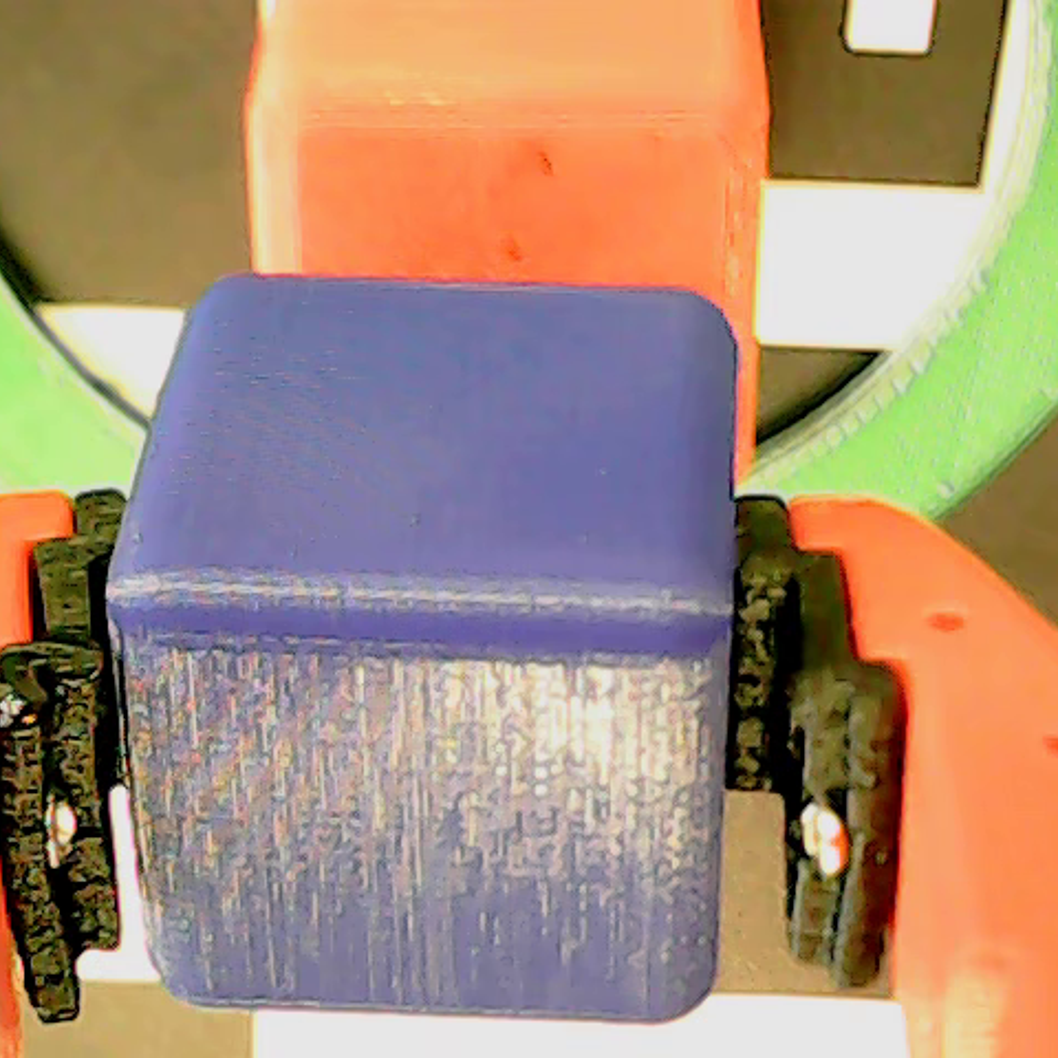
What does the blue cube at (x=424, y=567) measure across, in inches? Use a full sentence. The real width of the blue cube at (x=424, y=567) is roughly 1.8 in.
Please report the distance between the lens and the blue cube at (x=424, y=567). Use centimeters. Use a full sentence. Relative to the camera, the blue cube at (x=424, y=567) sits at a depth of 10.7 cm.
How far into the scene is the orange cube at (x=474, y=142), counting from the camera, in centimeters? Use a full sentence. Along the camera's viewing axis, the orange cube at (x=474, y=142) is 15.0 cm out.
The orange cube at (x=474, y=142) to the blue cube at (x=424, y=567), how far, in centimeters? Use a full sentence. The 3D distance between the orange cube at (x=474, y=142) and the blue cube at (x=424, y=567) comes to 6.1 cm.
